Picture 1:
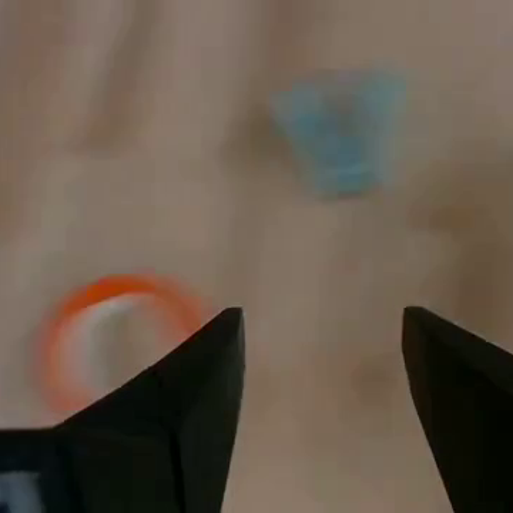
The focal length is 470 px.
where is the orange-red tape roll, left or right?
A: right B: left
B
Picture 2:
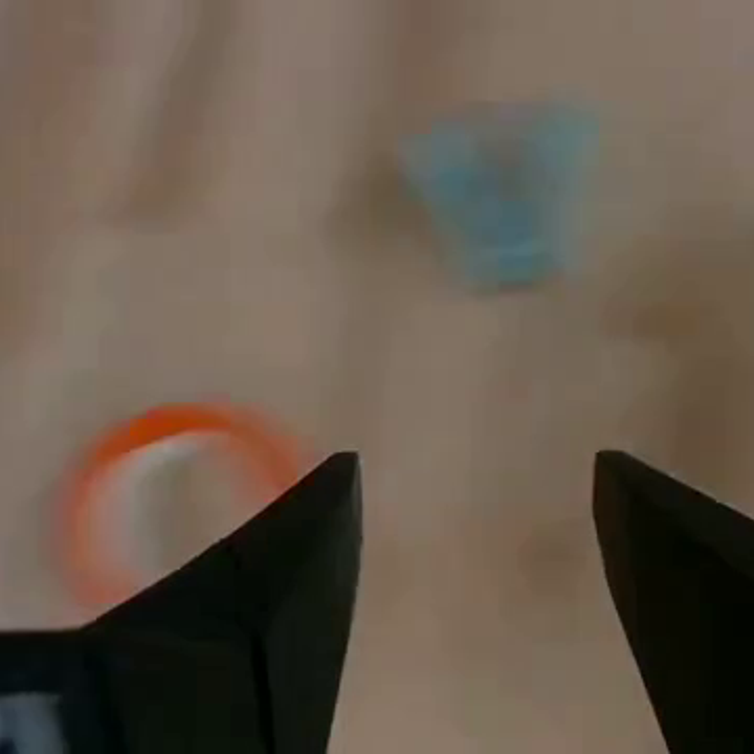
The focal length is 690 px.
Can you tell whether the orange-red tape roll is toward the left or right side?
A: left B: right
A
